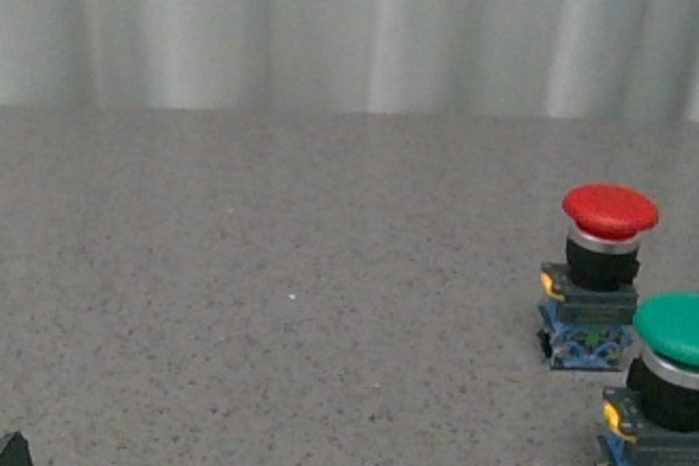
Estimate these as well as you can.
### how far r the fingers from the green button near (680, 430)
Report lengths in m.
0.216 m

